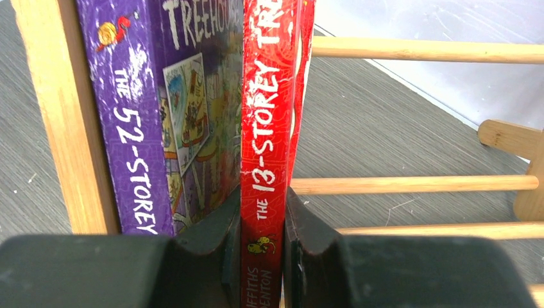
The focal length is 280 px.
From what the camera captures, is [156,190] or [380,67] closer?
[156,190]

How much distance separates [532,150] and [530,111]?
0.223ft

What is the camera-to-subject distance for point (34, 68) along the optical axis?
0.240ft

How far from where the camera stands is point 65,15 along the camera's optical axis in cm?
7.0

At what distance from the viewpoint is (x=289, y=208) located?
10.7cm

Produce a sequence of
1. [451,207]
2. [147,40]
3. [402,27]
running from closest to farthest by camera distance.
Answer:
1. [147,40]
2. [451,207]
3. [402,27]

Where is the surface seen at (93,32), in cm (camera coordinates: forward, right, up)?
(7.4, -4.7, 3.4)

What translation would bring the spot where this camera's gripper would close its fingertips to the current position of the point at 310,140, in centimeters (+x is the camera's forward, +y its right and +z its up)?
(16.4, 5.1, 3.7)

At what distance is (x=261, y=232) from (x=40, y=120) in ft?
1.05

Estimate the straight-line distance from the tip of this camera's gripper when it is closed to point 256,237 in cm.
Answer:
5.0

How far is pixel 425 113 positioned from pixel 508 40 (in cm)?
10.3

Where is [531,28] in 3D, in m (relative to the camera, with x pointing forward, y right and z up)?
(0.262, 0.249, 0.122)

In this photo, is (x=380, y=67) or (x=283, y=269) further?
(x=380, y=67)

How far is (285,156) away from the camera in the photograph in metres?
0.09

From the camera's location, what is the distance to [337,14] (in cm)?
37.7

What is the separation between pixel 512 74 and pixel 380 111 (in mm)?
137

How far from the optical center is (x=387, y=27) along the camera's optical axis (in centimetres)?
34.7

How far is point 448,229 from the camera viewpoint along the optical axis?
0.26 m

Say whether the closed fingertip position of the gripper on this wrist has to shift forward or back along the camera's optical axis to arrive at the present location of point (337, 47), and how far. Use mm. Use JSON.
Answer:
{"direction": "forward", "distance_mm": 51}

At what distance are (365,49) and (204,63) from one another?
5.63 inches

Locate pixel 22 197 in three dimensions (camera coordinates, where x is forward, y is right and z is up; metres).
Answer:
(0.262, -0.235, -0.038)

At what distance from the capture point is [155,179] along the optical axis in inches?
3.53

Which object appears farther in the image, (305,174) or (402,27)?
(402,27)

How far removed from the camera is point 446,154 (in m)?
0.32

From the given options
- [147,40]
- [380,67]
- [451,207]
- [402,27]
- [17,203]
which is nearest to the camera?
[147,40]

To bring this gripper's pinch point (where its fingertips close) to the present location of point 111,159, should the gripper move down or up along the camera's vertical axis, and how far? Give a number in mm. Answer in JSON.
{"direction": "up", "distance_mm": 17}

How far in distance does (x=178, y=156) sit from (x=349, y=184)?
0.670 feet
